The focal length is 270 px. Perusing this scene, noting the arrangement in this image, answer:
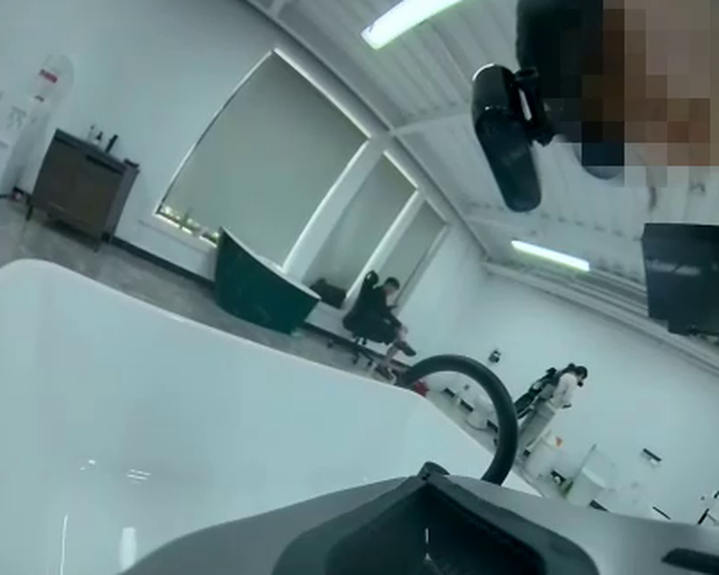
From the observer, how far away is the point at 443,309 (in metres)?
4.844

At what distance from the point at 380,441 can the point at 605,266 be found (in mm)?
3880

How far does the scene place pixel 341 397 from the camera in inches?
38.76

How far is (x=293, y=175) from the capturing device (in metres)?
3.443

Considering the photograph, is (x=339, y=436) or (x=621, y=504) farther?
(x=621, y=504)

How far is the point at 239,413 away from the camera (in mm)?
760

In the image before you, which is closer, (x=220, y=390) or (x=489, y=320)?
(x=220, y=390)

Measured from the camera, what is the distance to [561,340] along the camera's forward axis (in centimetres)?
353.5

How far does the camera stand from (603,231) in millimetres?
2464

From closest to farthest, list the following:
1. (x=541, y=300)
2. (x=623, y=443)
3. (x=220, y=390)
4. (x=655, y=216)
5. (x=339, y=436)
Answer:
(x=220, y=390) < (x=339, y=436) < (x=655, y=216) < (x=623, y=443) < (x=541, y=300)

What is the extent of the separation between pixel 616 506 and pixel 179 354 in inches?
192.79

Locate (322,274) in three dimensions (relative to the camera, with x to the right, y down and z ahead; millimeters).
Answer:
(-534, -195, 3924)

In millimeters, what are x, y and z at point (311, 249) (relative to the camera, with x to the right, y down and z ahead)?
(-655, -525, 3755)

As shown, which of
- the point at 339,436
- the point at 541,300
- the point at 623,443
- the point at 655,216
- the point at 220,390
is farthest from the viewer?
the point at 541,300

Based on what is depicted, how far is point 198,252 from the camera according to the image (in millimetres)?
3038

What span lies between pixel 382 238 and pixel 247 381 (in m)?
3.622

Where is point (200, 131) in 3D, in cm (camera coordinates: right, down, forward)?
(-180.3, -177.0, 279.7)

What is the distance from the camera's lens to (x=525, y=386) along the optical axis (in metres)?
3.649

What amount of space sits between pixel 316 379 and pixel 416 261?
3802 mm

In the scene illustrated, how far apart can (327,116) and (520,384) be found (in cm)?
490.9

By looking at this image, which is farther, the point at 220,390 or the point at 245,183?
the point at 245,183

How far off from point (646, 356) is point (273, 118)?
5957 millimetres

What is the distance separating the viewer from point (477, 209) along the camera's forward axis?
4082mm
